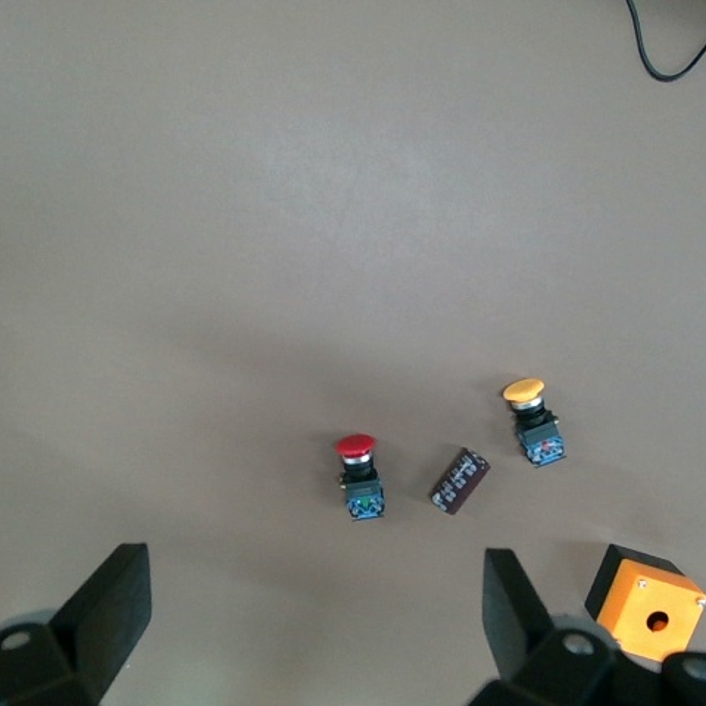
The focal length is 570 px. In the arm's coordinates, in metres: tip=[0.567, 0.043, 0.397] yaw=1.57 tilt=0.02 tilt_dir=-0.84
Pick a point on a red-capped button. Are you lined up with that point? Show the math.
Red-capped button: at (358, 444)
Where the gripper would land: (351, 363)
Error right in the image ≈ 0.006 m
Error up in the image ≈ -0.077 m
Image right, in the arm's axes = (cos(yaw), sin(yaw)) = (cos(1.57), sin(1.57)) = (0.001, 1.000)
Image up, in the arm's axes = (-sin(yaw), cos(yaw)) = (-1.000, 0.001)
Move = error right * image right + error up * image up = 0.006 * (0.001, 1.000) + (-0.077) * (-1.000, 0.001) = (0.077, 0.006) m
Goal = tip + move = (0.567, 0.043) + (0.077, 0.006) = (0.644, 0.049) m
Distance to move = sqrt(0.077^2 + 0.006^2) = 0.077 m
Lined up (within 0.02 m)? 0.077 >= 0.02, so no
